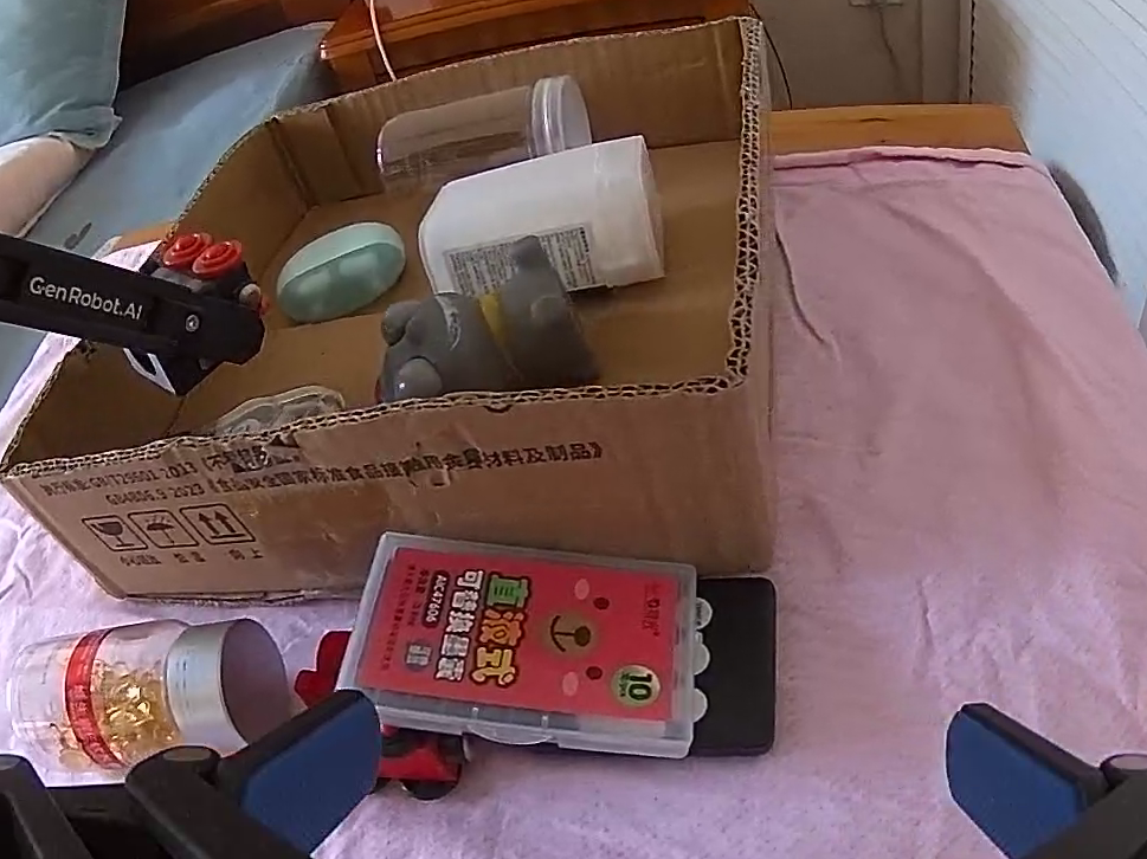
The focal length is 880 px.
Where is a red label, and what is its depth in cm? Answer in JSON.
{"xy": [475, 626], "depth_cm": 22.0}
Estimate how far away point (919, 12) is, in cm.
116.9
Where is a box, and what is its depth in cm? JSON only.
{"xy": [646, 465], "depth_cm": 21.3}
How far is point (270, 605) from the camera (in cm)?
28.1
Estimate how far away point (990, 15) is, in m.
1.018
